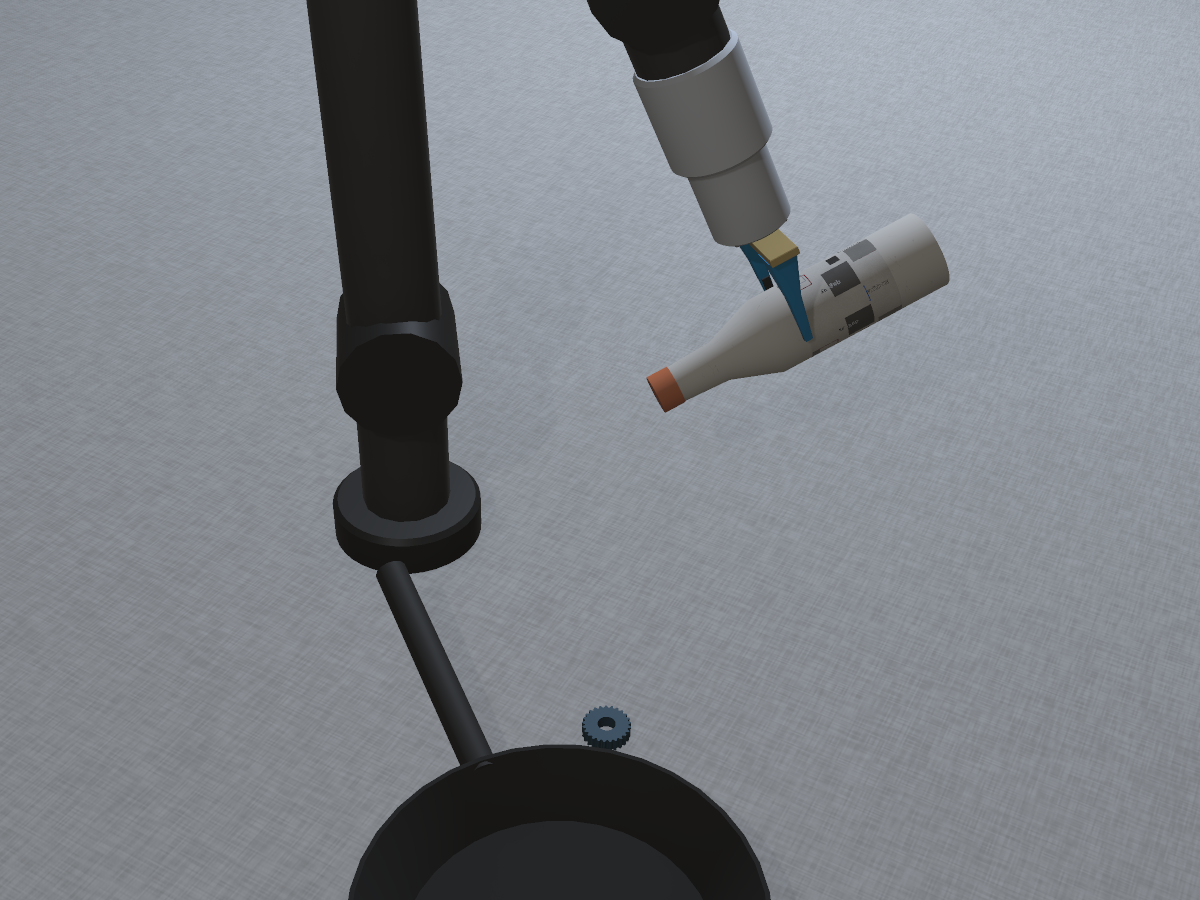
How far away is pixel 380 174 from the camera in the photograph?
920 millimetres

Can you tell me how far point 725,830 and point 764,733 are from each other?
127 millimetres

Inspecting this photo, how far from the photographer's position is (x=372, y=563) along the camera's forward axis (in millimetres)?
1091

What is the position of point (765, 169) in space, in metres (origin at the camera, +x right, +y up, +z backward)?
(0.113, 0.192, -0.983)

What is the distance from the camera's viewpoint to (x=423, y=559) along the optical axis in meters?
1.087

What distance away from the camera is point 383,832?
2.783ft

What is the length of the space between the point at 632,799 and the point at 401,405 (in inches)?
12.48

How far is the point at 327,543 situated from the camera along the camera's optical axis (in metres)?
1.123

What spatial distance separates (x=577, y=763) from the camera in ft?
2.969

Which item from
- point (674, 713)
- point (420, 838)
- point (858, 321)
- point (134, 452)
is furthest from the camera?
point (134, 452)

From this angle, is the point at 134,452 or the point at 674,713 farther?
the point at 134,452

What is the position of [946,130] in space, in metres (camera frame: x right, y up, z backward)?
(0.430, 0.397, -1.786)

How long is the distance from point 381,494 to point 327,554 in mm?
74

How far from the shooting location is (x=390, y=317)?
0.984 meters

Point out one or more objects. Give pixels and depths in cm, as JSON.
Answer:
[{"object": "gear", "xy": [609, 720], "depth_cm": 97.5}]

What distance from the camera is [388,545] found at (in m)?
1.076

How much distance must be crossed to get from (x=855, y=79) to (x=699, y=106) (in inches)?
41.18

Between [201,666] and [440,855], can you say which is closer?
[440,855]
